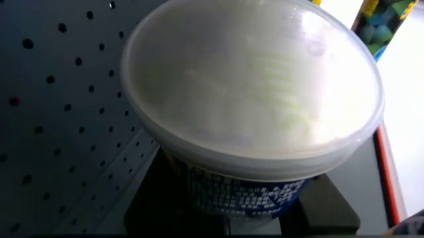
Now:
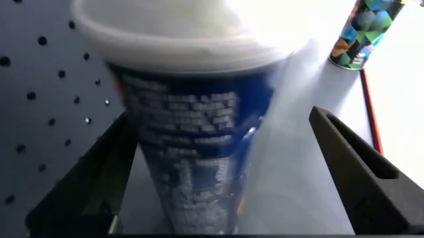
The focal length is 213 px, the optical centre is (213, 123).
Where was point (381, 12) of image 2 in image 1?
[381, 26]
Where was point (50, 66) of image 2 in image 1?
[82, 81]
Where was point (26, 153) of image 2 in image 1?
[60, 156]
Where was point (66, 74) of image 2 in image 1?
[94, 88]
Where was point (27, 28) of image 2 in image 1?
[67, 51]
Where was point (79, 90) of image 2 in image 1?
[104, 101]
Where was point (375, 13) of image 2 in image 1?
[376, 27]
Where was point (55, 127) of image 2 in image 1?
[83, 134]
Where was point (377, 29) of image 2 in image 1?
[379, 42]
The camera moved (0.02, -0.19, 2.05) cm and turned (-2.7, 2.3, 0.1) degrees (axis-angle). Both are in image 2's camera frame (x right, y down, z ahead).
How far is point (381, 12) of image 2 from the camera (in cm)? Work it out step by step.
Same point in image 1: (381, 26)
Lens distortion: small
Corrected for the turn = (381, 26) rotated by (2.7, -2.3, -0.1) degrees = (371, 17)
Disparity in x = 371 - 381 = -10 px
Pixels from centre = 371 - 213 = 158 px
Depth = (focal length × move right - pixels from centre × move ahead) / disparity = (213 × 0.02 - 158 × 2.05) / (-10) = (4.26 - 323.9) / (-10) = -319.64 / (-10) = 32.0 cm
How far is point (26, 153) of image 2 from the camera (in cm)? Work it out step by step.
Same point in image 1: (60, 156)
Lens distortion: small
Corrected for the turn = (60, 156) rotated by (2.7, -2.3, -0.1) degrees = (48, 147)
Disparity in x = 48 - 26 = 22 px
Pixels from centre = 48 - 213 = -165 px
Depth = (focal length × move right - pixels from centre × move ahead) / disparity = (213 × 0.02 - (-165) × 2.05) / 22 = (4.26 - (-338.25)) / 22 = 342.51 / 22 = 15.6 cm
